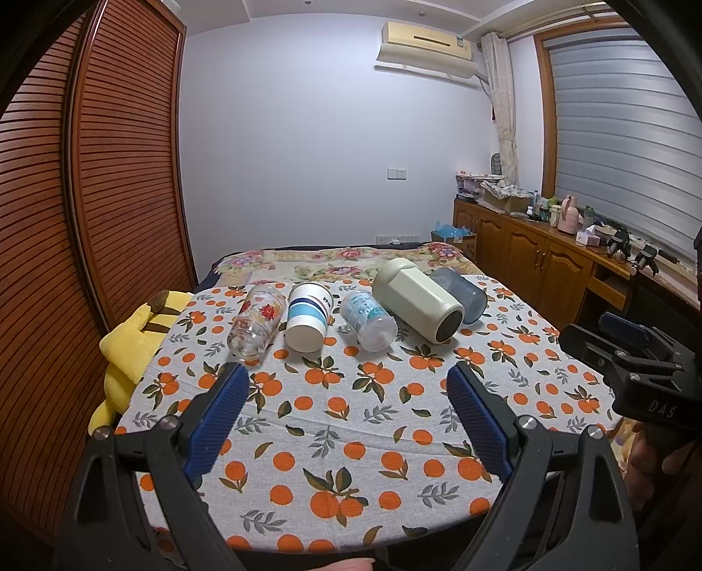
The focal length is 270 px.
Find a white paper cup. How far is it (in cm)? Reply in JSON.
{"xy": [310, 302], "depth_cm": 36.6}
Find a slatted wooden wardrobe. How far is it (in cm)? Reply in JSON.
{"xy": [123, 234], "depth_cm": 66.2}
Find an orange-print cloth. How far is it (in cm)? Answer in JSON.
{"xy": [347, 449], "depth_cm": 22.8}
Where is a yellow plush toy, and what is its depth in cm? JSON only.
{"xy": [130, 345], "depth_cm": 42.9}
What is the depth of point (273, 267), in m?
1.297
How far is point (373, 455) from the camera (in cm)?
22.1
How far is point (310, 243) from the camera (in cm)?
235.3
